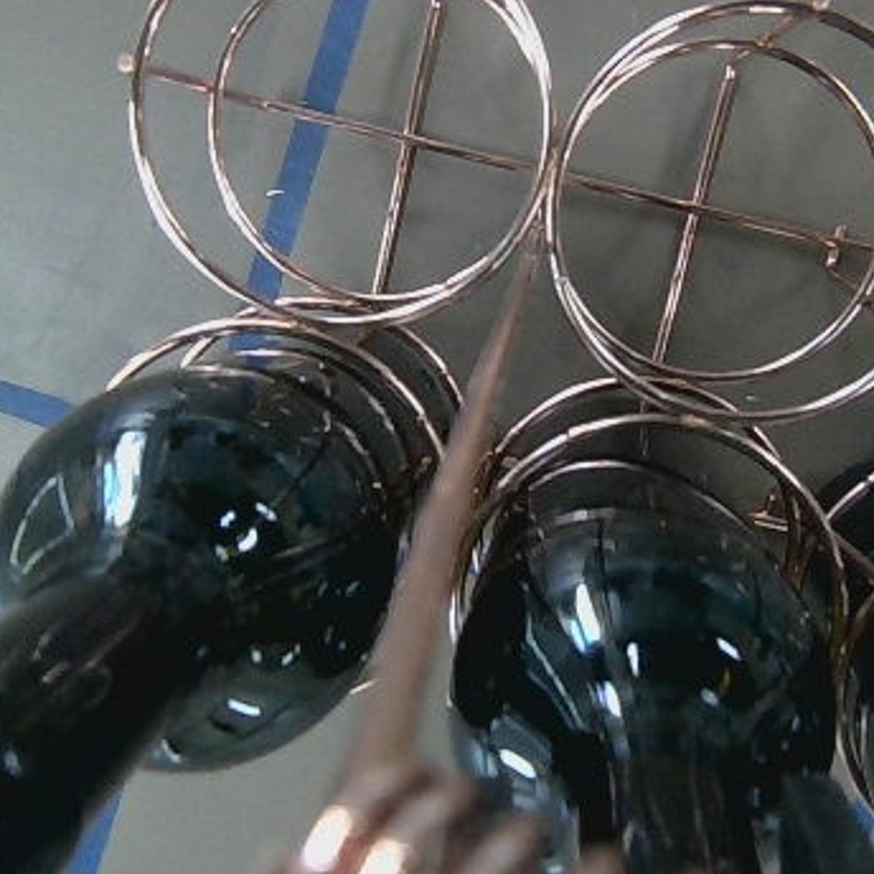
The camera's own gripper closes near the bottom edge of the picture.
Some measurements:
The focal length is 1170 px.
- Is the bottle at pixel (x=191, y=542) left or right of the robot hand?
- For the bottle at pixel (x=191, y=542), it's left.
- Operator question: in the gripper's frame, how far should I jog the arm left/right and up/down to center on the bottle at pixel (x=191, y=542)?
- Shift 0.067 m left and 0.038 m up.
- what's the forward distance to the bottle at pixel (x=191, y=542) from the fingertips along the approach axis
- About 0.019 m along the axis.
